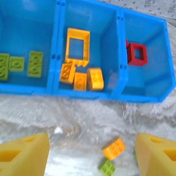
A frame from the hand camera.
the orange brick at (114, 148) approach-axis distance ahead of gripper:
20.4 centimeters
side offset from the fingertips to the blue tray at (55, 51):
left: 7.5 centimeters
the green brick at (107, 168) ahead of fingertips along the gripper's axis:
17.1 centimeters
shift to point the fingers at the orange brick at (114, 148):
right: 5.9 centimeters / down: 23.7 centimeters
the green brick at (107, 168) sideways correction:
right: 3.9 centimeters
